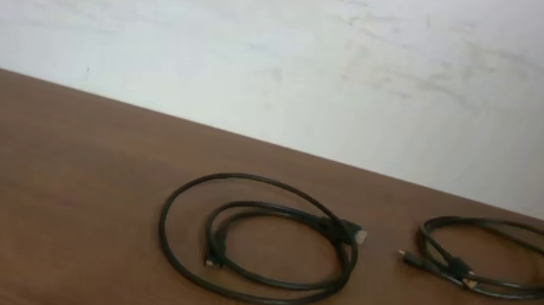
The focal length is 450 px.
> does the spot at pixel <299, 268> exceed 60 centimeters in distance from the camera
No.
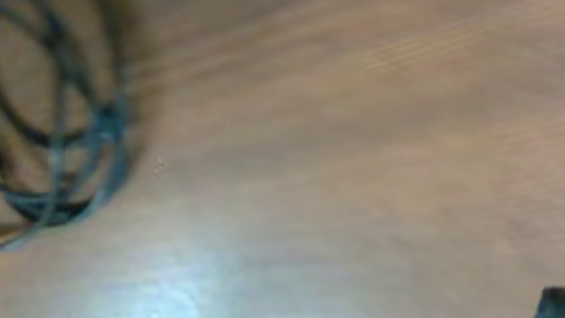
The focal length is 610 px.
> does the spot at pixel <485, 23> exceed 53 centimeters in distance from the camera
No.
